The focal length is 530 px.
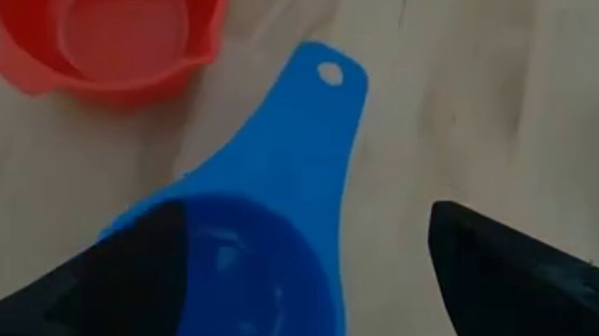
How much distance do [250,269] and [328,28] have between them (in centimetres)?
10.8

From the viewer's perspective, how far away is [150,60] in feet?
0.66

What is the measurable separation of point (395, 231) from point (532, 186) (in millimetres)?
67

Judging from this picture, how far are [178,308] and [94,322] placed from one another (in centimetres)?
3.7

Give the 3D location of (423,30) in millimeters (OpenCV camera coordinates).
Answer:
(54, -61, 234)

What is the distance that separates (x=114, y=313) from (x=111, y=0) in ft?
0.55

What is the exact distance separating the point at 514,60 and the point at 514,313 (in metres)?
0.19

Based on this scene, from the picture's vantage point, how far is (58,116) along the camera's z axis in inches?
7.57

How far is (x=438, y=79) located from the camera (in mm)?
232

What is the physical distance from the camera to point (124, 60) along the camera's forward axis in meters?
0.20

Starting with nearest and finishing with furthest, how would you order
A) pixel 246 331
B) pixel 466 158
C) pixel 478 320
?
pixel 478 320 → pixel 246 331 → pixel 466 158

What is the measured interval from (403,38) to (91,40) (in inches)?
5.11

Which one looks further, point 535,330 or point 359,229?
point 359,229

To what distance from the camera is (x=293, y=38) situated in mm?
219

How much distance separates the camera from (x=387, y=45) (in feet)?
0.75

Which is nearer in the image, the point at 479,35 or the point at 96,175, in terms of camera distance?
the point at 96,175

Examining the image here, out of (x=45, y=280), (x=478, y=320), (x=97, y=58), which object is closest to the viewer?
(x=45, y=280)

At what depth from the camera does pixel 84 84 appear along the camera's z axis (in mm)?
156

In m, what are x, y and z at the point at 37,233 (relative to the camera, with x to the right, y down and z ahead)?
(-0.093, 0.023, 0.185)

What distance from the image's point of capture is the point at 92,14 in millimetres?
199

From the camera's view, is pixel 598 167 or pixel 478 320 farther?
pixel 598 167

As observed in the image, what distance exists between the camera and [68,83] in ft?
0.51

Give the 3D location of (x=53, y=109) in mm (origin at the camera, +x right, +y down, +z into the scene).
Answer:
(-92, -22, 192)
